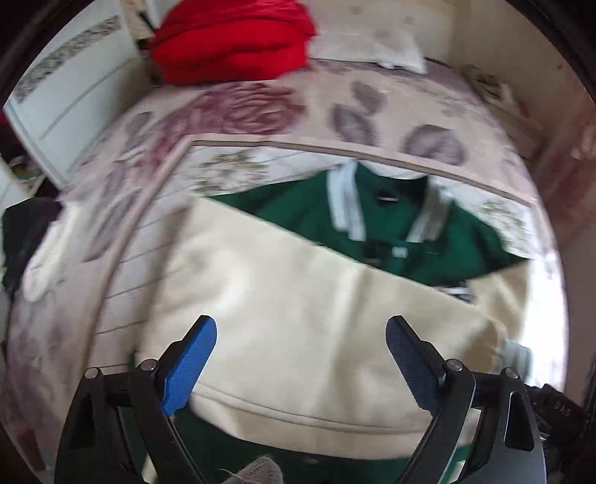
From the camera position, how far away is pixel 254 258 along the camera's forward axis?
0.924ft

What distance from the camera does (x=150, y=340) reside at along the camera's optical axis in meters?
0.232

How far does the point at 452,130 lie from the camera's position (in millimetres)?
537

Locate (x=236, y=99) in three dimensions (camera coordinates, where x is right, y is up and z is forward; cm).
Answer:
(-20.3, 52.1, 63.0)

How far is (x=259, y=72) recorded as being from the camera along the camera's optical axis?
0.623 m

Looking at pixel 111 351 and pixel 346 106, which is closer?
pixel 111 351

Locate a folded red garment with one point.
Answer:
(235, 41)

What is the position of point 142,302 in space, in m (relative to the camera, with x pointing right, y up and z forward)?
(-0.255, -0.083, 0.310)

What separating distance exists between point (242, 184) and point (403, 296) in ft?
1.158

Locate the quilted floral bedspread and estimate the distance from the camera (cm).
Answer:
(242, 112), 58.1 cm

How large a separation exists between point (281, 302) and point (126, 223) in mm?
405

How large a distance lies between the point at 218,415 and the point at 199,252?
208 millimetres

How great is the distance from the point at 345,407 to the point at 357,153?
1.583ft

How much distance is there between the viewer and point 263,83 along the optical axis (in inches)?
26.69

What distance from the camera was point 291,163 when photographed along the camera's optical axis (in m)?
0.459

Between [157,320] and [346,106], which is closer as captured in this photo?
[157,320]

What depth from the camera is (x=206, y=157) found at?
48.8cm

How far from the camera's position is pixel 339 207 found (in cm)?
34.4

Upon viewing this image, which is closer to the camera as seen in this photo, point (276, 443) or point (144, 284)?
point (276, 443)
